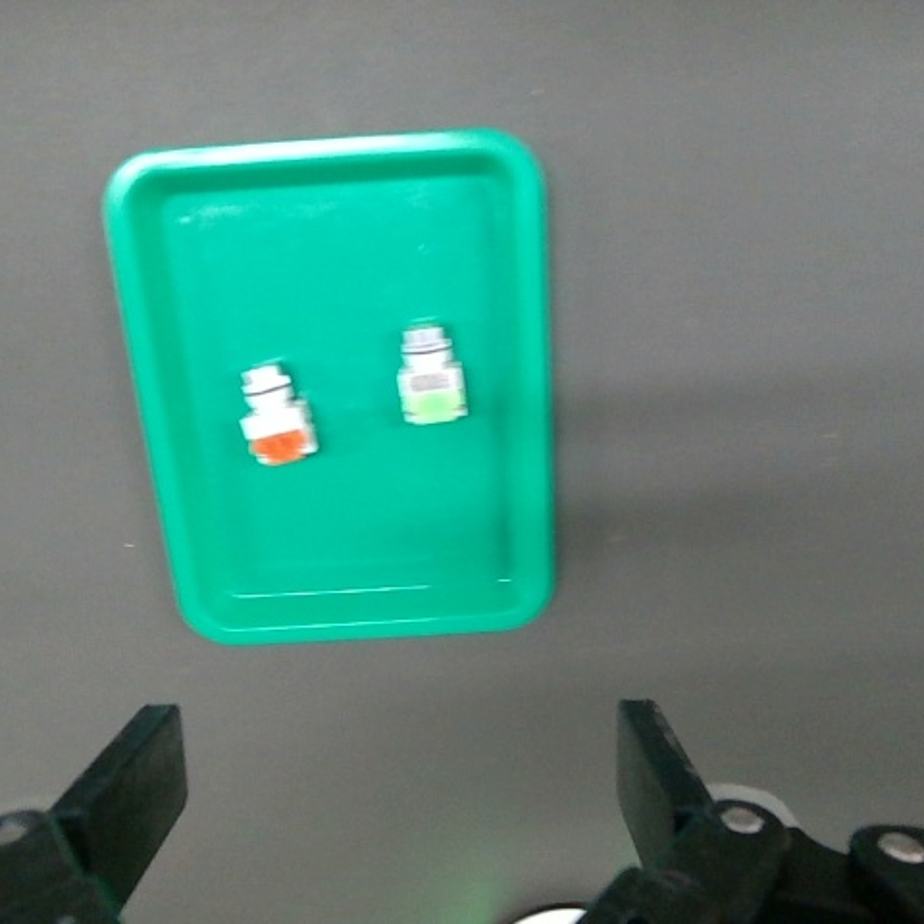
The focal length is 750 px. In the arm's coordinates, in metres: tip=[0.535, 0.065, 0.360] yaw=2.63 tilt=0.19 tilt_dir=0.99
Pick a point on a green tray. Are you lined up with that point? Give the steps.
Green tray: pixel (297, 255)
Spot straight below the gripper: (442, 416)
Gap right in the image ≈ -0.091 m
Gap up in the image ≈ 0.109 m
Image right, in the arm's axes = (cos(yaw), sin(yaw)) = (cos(2.63), sin(2.63)) = (-0.872, 0.490)
Image up, in the arm's axes = (-sin(yaw), cos(yaw)) = (-0.490, -0.872)
Move = gap right · image right + gap up · image up = -0.091 · (-0.872, 0.490) + 0.109 · (-0.490, -0.872) = (0.026, -0.140) m
Goal = tip + move = (0.535, 0.065) + (0.026, -0.140) = (0.561, -0.075) m
Length of the move = √(0.026² + (-0.140)²) = 0.142 m
Lined up (within 0.02 m)? 0.142 ≥ 0.02, so no
